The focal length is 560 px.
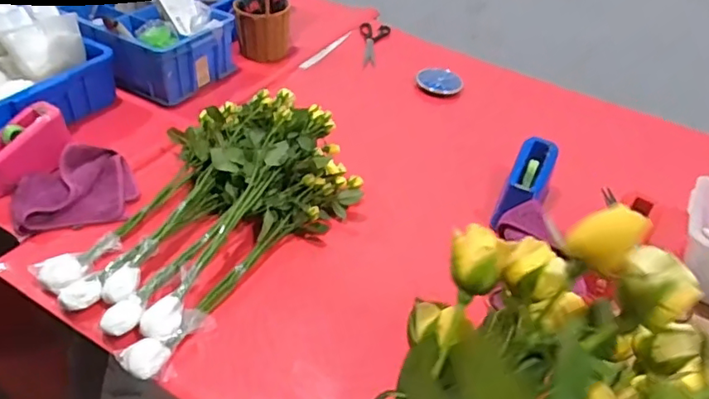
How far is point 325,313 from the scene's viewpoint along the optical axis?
88.9cm

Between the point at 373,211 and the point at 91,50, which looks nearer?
the point at 373,211

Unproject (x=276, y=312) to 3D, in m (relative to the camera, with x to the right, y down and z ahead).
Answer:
(-0.124, 0.179, 0.884)

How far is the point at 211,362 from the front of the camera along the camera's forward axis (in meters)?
0.817

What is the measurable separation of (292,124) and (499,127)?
1.929ft

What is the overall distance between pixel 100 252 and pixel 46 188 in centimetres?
18.2

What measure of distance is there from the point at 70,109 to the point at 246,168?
1.519 feet

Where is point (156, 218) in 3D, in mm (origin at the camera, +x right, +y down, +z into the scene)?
(-356, 35, 1002)

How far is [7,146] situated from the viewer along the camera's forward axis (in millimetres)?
1013

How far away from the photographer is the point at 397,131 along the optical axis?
4.576 feet

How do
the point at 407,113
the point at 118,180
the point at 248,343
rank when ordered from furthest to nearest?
the point at 407,113
the point at 118,180
the point at 248,343

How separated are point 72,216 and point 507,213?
0.782 m

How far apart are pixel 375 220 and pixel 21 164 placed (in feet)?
2.195

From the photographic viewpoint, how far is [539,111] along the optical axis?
1391mm

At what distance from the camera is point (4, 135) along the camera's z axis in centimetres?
103.0

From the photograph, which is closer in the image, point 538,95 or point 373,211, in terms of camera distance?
point 373,211

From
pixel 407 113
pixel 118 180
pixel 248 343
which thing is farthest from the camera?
pixel 407 113

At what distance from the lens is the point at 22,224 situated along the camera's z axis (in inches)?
36.99

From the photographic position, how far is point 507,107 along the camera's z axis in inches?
57.09

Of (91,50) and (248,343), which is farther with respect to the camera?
(91,50)

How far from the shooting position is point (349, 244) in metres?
1.028

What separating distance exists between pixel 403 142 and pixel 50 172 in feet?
2.520

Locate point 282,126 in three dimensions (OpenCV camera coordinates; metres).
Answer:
(-0.135, -0.137, 1.040)
